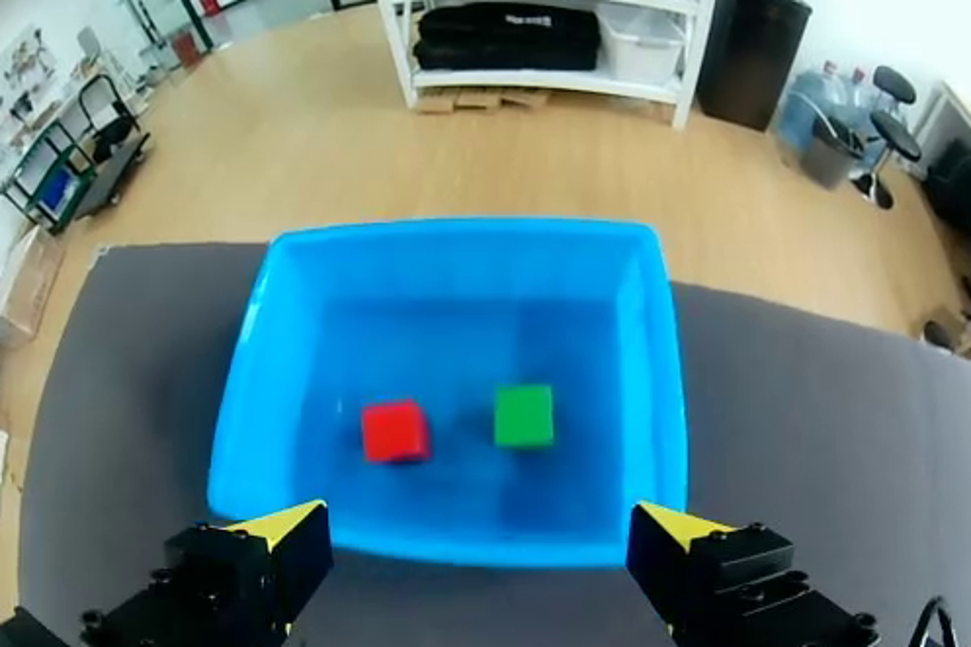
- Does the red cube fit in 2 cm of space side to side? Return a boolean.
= False
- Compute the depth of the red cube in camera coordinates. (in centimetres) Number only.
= 21.8
